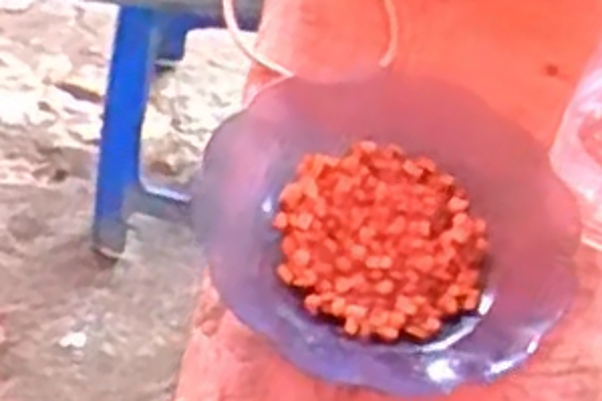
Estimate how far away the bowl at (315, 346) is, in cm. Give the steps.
Edge pixels: (195, 227), (580, 230)
Actual size ≈ 19.0 cm
Size in the image = √((580 − 195)² + (230 − 227)²) = 385 px
Focal length ≈ 1260 px
Depth = focal length × actual size ÷ size in the image = 1260 × 19.0 ÷ 385 = 62.2 cm
